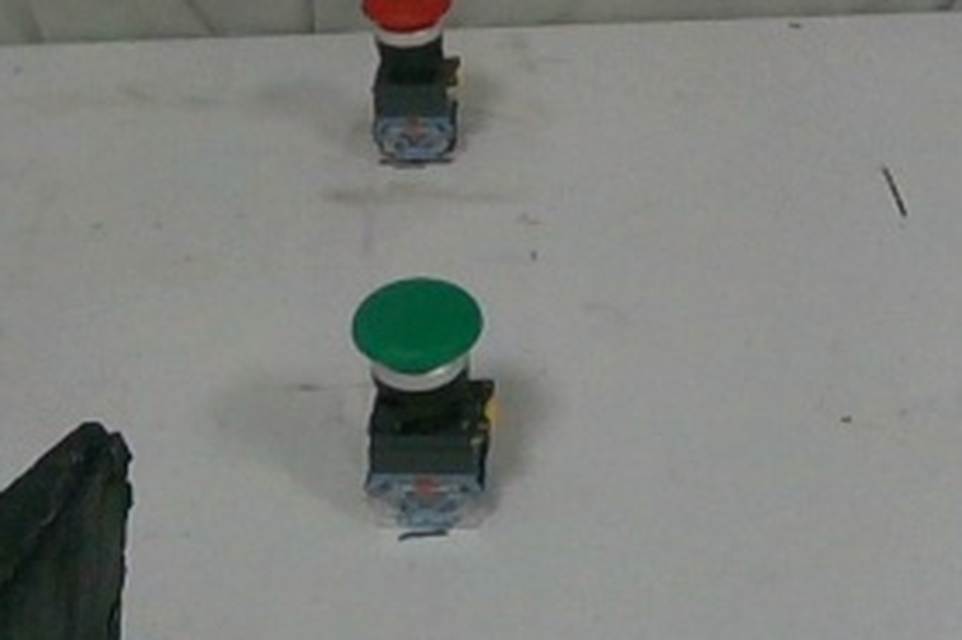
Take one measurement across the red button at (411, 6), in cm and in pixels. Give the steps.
Physical size ~ 3.7 cm
Edge pixels: (361, 6), (448, 6)
Size in the image = 448 - 361 = 87 px
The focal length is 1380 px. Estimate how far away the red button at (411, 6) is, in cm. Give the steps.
Depth = focal length * physical size / size in the image = 1380 * 3.7 / 87 = 58.7 cm
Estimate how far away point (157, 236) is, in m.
0.58
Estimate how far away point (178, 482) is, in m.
0.46
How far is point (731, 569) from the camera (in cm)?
42.1
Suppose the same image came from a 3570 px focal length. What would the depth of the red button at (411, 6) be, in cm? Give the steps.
Depth = focal length * physical size / size in the image = 3570 * 3.7 / 87 = 151.8 cm
